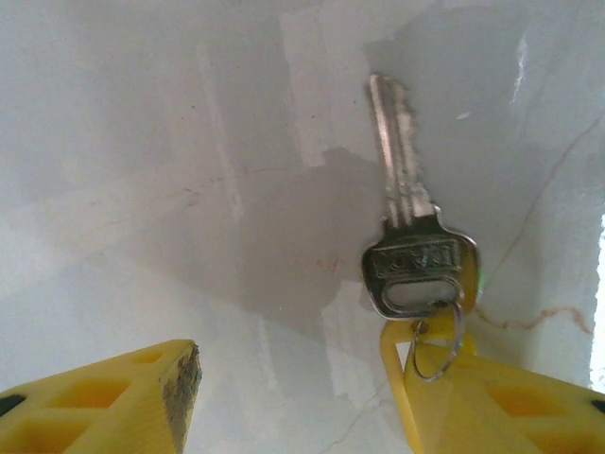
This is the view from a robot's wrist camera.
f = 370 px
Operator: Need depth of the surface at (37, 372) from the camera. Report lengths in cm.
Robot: 14.6 cm
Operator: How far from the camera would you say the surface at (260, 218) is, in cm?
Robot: 9.2 cm
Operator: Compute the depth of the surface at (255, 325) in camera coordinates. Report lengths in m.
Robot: 0.104 m
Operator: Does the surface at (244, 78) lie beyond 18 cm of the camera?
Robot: No
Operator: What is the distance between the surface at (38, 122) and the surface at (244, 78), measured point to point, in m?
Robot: 0.065 m
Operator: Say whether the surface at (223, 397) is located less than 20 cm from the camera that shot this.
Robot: Yes
